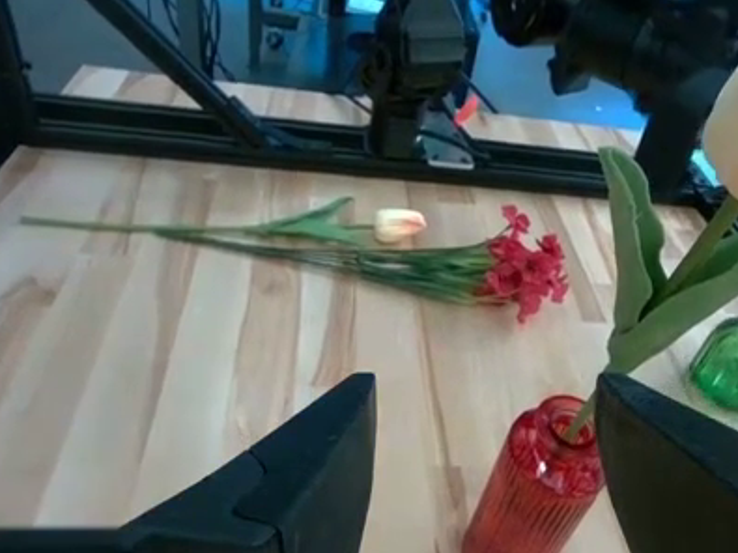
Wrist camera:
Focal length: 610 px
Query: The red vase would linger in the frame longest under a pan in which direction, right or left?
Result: Right
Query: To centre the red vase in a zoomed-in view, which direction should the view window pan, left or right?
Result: Right
